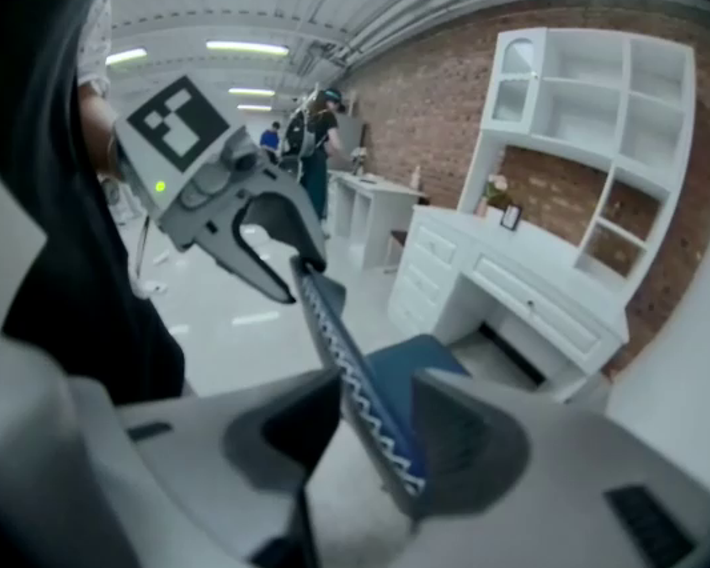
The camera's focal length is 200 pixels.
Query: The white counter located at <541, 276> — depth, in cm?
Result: Around 47.4 cm
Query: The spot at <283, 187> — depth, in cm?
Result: Around 16.8 cm
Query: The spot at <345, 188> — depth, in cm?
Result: Around 211.0 cm
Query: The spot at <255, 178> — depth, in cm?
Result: Around 15.3 cm
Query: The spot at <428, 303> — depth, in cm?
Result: Around 98.1 cm
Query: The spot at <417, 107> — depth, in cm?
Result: Around 150.5 cm
